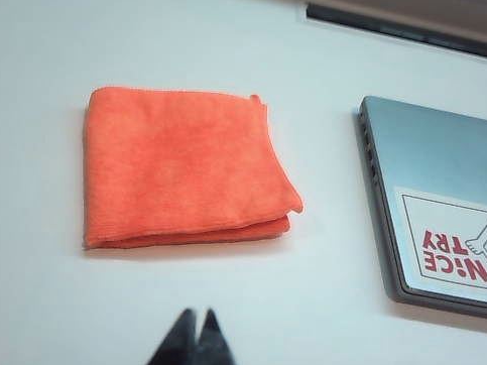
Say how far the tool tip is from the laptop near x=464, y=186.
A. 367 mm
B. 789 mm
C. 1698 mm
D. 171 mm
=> A
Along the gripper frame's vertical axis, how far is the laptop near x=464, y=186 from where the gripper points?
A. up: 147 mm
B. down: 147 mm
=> B
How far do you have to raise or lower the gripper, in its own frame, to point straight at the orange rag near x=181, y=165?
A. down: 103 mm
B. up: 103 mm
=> A
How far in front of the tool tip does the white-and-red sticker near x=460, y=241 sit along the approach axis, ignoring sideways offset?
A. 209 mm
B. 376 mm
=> A
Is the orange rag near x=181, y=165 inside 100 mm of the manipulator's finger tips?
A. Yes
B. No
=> B
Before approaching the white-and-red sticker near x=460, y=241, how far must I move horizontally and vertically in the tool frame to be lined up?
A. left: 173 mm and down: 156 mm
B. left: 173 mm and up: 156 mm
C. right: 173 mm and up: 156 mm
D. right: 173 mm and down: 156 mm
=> D
